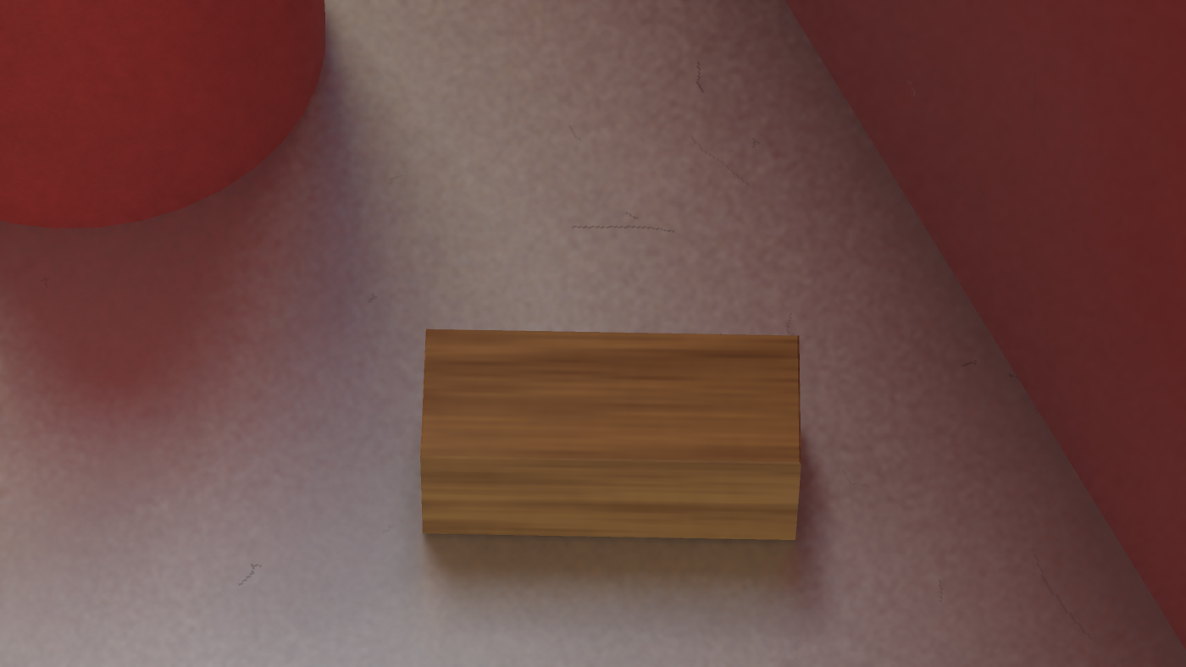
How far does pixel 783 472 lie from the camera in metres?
0.787

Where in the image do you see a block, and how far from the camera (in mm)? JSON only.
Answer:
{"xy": [611, 434], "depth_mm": 788}

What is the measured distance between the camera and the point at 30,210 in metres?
0.837

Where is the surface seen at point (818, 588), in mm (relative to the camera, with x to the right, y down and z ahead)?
(37, 41, 796)

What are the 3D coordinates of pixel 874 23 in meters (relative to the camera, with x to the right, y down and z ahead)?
(0.048, -0.053, 0.833)

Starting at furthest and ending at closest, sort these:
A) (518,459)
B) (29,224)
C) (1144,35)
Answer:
(29,224)
(518,459)
(1144,35)

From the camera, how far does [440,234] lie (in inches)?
33.09

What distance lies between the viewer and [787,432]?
31.05 inches

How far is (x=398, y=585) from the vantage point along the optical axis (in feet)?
2.611

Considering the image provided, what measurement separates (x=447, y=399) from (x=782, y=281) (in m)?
0.073

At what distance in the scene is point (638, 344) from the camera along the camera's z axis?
0.799 meters

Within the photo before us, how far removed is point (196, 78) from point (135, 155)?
1.8 cm

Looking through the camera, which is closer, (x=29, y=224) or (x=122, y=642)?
(x=122, y=642)

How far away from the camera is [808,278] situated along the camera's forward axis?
2.741 ft

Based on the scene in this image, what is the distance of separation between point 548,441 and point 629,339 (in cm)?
2.4

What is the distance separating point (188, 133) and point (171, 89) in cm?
1.3

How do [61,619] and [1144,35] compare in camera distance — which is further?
[61,619]

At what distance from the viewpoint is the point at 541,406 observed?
791 millimetres
